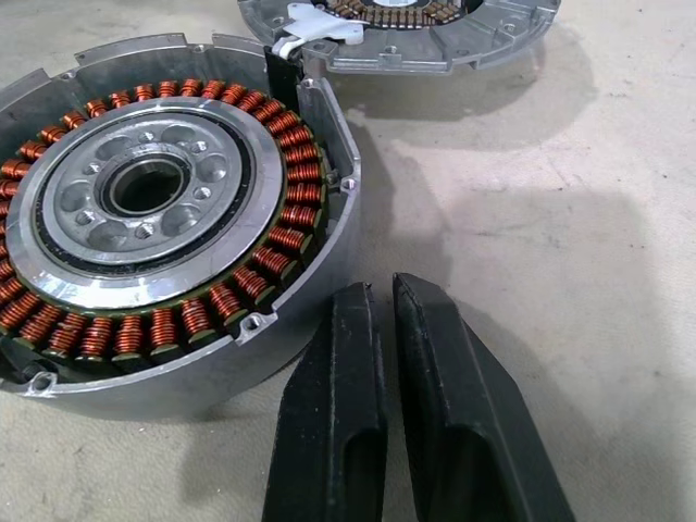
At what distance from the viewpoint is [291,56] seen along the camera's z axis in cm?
10.3

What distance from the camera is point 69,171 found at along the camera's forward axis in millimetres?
90

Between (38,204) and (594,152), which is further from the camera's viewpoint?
(594,152)

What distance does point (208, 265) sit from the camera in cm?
7.8

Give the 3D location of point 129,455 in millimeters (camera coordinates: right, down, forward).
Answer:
(-42, 38, 84)

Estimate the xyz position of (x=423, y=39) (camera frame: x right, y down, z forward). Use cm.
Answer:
(2.1, -5.6, 10.8)

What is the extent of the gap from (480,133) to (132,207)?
94 millimetres

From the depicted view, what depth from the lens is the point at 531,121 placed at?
12.5 cm

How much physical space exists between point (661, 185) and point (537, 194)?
3.3cm

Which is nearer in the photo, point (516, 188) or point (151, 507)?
point (151, 507)

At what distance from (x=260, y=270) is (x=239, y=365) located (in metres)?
0.018

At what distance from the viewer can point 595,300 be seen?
0.319 ft

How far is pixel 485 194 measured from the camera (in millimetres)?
113

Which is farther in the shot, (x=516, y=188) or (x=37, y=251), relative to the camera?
(x=516, y=188)

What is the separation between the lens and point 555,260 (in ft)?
0.336

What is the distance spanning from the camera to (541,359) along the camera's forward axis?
0.091m

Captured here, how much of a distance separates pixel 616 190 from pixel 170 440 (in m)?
0.123

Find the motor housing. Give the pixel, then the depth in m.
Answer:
(152, 219), 0.083 m
